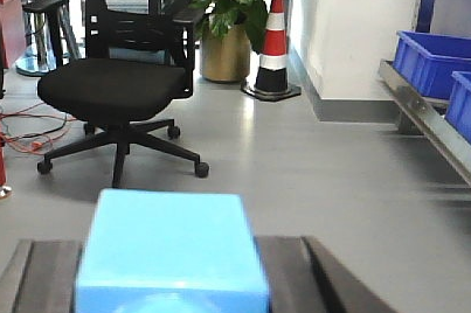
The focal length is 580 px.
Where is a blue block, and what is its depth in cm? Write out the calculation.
Pixel: (171, 306)
Endpoints: (75, 306), (268, 306)
Size in the image = 268 - 75 = 193 px
True size ≈ 2.8 cm
Depth = focal length × true size / size in the image = 580 × 2.8 / 193 = 8.4 cm
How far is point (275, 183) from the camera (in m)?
2.140
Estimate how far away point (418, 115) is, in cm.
198.8
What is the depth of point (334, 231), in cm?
187.3
